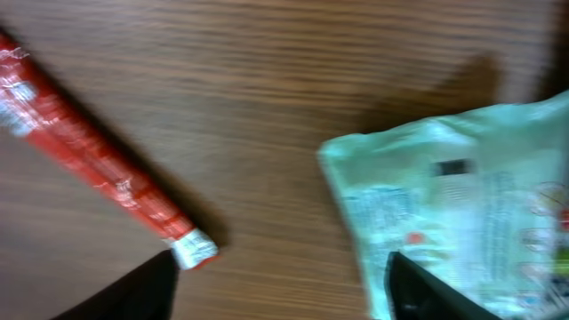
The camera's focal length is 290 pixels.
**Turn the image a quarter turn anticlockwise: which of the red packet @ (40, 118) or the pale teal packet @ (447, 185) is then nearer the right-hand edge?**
the pale teal packet

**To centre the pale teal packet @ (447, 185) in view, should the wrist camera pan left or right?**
right

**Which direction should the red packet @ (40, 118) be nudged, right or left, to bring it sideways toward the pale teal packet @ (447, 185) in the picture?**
right

